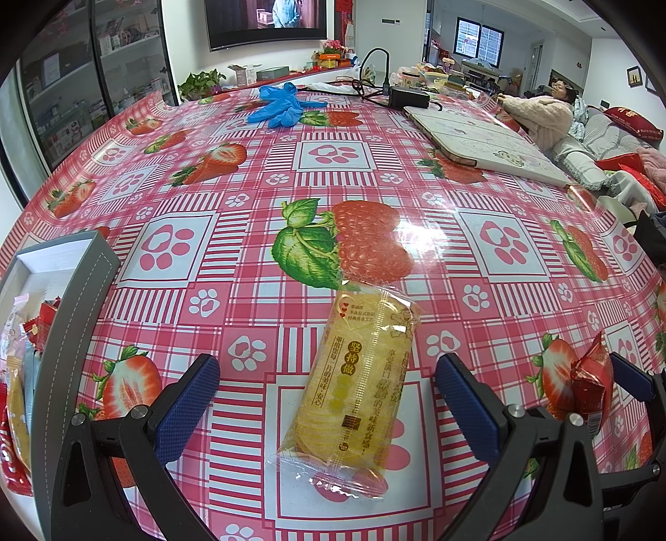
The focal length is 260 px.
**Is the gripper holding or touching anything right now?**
No, its jaws are open on either side of a yellow wrapped snack without gripping it.

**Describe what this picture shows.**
A robot gripper is open around a yellow wrapped snack on a table with a red and white strawberry-patterned cloth, with a box of packets to the left and a living space behind.

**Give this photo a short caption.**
Gripper over a snack on a strawberry tablecloth

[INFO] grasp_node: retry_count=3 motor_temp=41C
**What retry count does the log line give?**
The log line gives a retry count of 3.

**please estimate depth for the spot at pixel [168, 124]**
approx. 14.1 inches

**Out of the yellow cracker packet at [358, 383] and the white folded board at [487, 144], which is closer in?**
the yellow cracker packet

